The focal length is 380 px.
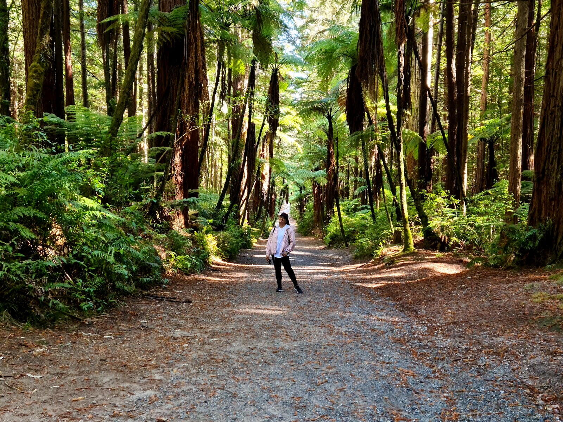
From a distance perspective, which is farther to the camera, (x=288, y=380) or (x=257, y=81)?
(x=257, y=81)

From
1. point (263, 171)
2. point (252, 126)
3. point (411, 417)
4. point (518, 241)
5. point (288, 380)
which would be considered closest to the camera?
point (411, 417)

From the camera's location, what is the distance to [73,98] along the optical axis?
33.8 ft

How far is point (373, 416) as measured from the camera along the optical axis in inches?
101

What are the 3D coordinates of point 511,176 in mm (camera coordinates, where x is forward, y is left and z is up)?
(8570, -5234, 797)

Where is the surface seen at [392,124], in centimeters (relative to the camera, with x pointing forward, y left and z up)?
(919, -272, 211)

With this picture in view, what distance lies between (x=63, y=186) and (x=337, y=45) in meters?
10.7

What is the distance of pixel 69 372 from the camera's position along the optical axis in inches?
116

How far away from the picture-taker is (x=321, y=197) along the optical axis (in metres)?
27.1

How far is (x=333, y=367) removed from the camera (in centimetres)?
338

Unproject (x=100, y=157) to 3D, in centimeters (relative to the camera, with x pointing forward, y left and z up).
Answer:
(612, 294, 87)

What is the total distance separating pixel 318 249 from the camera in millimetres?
19188

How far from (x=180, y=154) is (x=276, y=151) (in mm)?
23997

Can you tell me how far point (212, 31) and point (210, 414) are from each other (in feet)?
35.9

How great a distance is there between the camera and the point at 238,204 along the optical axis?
17.0 meters

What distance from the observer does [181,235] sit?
8844mm

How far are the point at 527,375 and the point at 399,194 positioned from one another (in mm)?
9089

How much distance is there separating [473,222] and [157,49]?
8.87 meters

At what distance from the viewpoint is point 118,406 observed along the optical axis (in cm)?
254

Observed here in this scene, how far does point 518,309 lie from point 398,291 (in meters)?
2.79

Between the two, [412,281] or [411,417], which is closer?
[411,417]

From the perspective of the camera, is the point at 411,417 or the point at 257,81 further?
the point at 257,81

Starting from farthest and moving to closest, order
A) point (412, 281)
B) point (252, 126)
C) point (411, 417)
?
point (252, 126) > point (412, 281) > point (411, 417)
